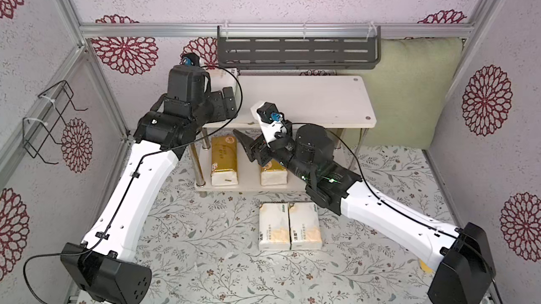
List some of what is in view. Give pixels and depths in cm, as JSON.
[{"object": "green fabric cushion", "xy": [405, 92], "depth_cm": 100.1}]
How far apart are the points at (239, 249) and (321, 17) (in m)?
0.745
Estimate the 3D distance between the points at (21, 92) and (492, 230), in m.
1.305
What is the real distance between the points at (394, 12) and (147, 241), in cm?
101.5
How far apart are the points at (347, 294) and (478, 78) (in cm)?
76.3
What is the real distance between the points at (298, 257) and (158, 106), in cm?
59.6
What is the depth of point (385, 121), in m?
1.071
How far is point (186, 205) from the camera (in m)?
1.029
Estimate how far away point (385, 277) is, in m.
0.874
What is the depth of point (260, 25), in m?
0.945
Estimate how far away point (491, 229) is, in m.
0.909
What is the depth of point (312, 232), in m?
0.899
